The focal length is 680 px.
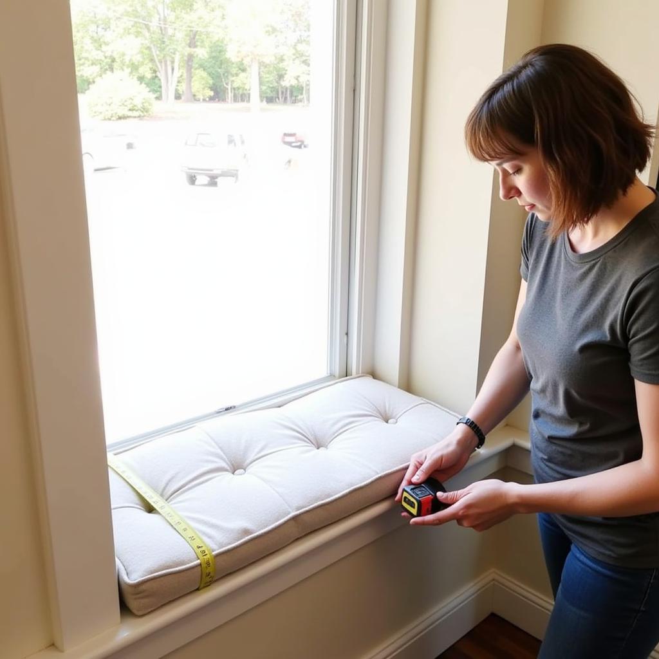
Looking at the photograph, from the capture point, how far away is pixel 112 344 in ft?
4.75

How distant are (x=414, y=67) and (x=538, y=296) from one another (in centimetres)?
75

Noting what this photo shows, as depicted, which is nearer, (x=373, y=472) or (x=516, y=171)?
(x=516, y=171)

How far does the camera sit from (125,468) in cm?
137

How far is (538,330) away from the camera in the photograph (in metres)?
1.13

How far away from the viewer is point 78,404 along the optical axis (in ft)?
3.10

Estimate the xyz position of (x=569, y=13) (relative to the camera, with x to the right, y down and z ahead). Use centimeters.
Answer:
(54, -71, 152)

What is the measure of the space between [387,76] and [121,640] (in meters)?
1.35

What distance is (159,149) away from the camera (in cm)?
140

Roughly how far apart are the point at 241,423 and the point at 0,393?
716 millimetres

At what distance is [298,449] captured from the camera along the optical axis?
149 centimetres

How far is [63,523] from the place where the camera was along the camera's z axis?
3.18ft

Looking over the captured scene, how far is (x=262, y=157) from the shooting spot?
5.22 feet

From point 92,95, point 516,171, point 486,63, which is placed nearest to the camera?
point 516,171

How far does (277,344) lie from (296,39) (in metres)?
0.74

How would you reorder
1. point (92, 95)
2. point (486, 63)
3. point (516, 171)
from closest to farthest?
point (516, 171) → point (92, 95) → point (486, 63)

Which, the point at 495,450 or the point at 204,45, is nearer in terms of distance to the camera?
the point at 204,45

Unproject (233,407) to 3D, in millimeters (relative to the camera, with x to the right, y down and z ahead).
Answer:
(-240, 194, 1694)

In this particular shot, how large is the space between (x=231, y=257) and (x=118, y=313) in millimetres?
304

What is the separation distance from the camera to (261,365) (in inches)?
68.8

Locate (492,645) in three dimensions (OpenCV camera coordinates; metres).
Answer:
(0.44, 0.85, 1.83)

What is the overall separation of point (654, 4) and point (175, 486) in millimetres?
1370

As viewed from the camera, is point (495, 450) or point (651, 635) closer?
point (651, 635)
